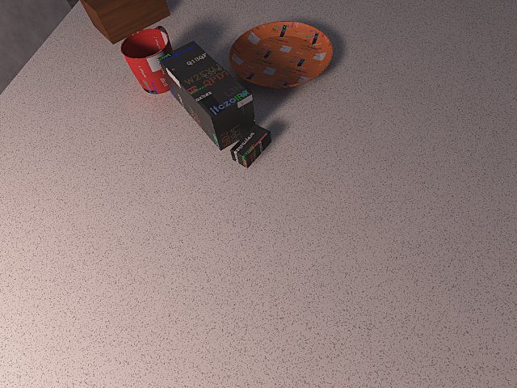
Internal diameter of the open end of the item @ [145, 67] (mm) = 69
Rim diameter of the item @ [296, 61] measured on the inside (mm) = 162
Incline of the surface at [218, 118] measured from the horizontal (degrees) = 89
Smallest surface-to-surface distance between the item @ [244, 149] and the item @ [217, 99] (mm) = 7
